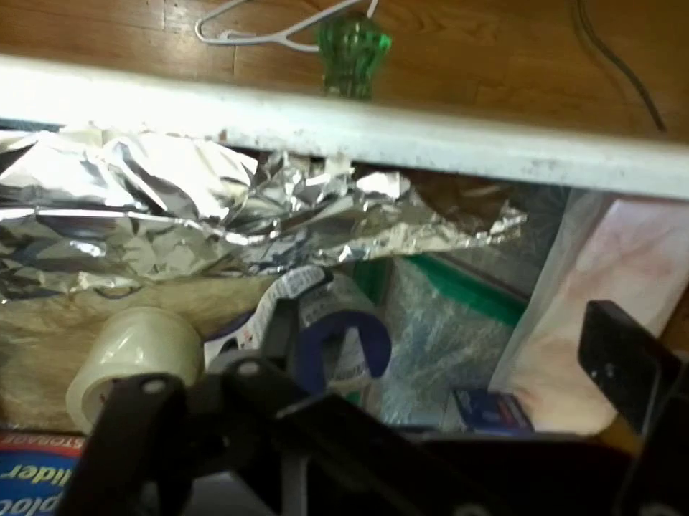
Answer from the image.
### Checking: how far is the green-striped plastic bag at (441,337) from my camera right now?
About 12.7 inches.

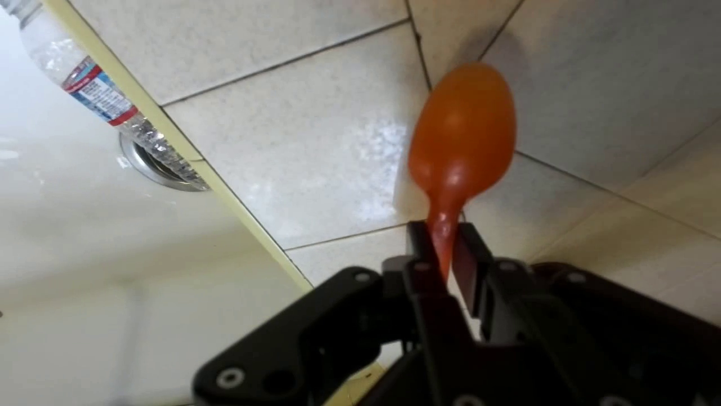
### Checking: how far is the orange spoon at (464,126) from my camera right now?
About 5.6 inches.

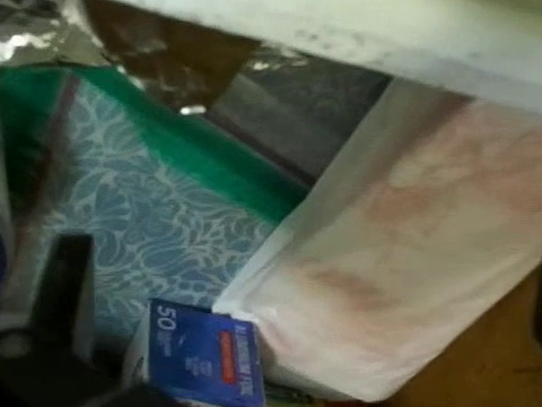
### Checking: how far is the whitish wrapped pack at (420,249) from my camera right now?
About 10.8 inches.

